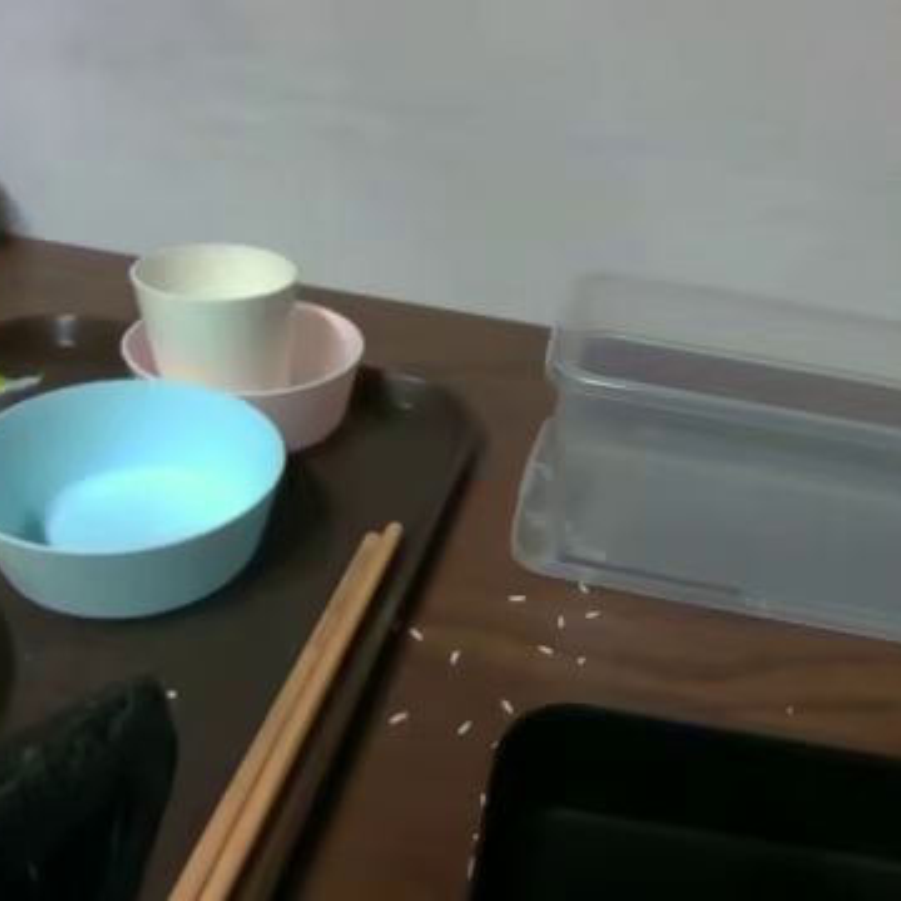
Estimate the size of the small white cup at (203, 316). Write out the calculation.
Actual size ≈ 6.3 cm
Opposite edges: (143, 316), (286, 316)
Size in pixels = 286 − 143 = 143 px
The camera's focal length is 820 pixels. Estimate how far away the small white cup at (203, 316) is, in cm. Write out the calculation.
Distance = focal length × actual size / size in pixels = 820 × 6.3 / 143 = 36.1 cm
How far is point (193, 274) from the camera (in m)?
0.41
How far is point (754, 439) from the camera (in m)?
0.33
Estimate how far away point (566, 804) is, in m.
0.27
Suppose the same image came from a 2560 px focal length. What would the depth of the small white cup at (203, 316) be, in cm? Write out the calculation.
Distance = focal length × actual size / size in pixels = 2560 × 6.3 / 143 = 112.8 cm
